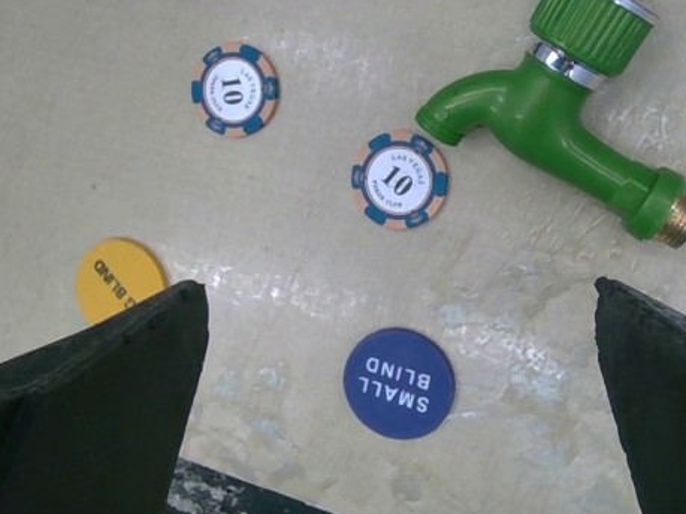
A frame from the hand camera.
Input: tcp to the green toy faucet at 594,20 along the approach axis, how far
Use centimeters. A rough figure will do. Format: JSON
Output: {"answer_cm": 10}
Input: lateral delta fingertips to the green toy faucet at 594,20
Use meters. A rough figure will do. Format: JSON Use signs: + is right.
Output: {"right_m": 0.06}
